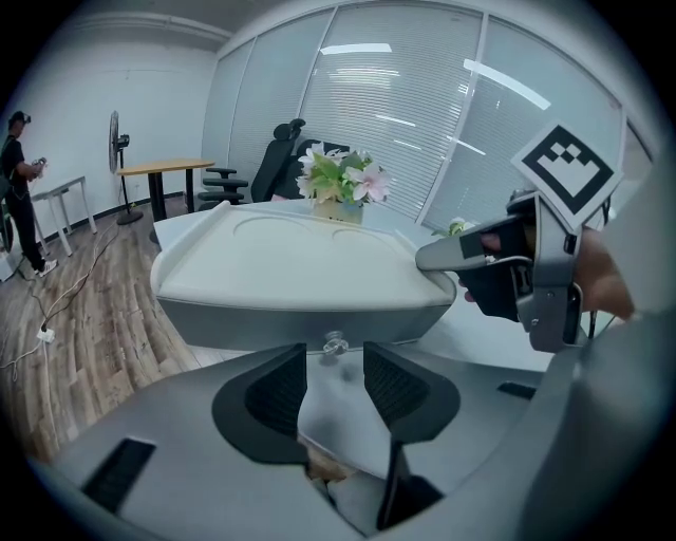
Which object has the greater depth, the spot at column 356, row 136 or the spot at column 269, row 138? spot at column 269, row 138
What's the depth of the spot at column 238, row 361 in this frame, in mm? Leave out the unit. 62
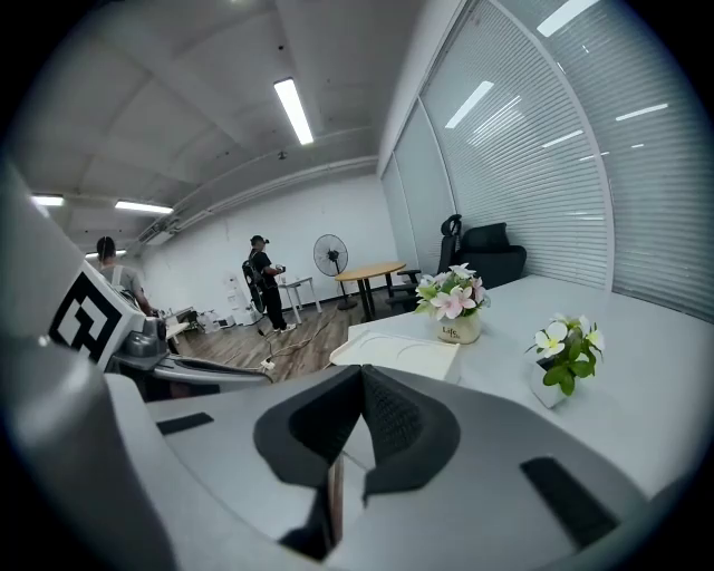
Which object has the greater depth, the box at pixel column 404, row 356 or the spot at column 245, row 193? spot at column 245, row 193
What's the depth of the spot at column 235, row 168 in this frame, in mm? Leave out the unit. 2534
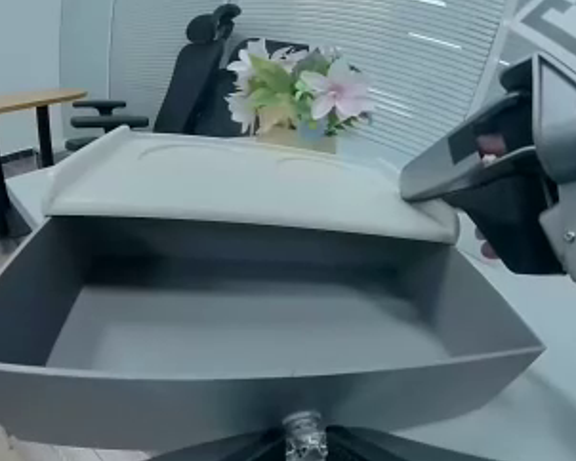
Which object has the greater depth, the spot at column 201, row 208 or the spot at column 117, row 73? spot at column 117, row 73
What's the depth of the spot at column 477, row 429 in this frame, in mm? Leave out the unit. 121
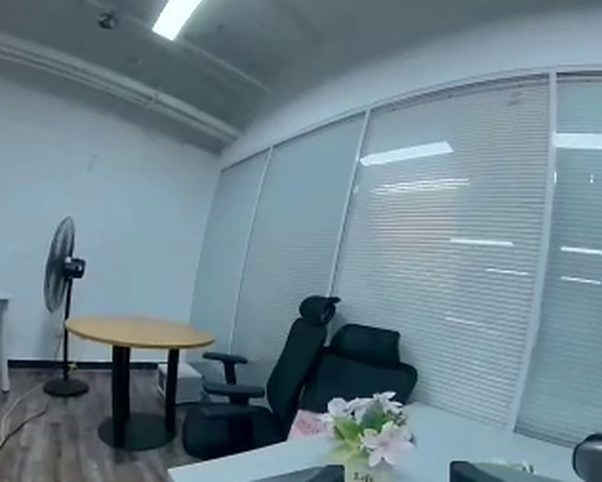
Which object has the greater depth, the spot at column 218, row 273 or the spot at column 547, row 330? spot at column 218, row 273
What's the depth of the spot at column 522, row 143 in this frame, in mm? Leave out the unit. 1055
